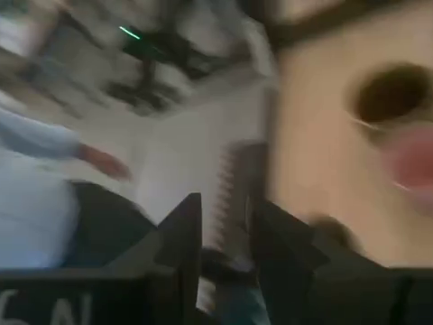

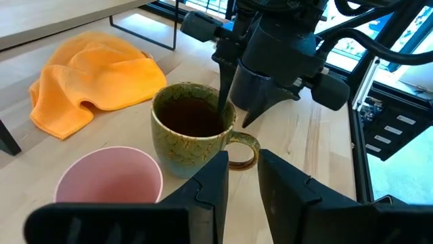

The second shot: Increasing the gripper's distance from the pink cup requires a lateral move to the right.
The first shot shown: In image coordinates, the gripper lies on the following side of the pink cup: left.
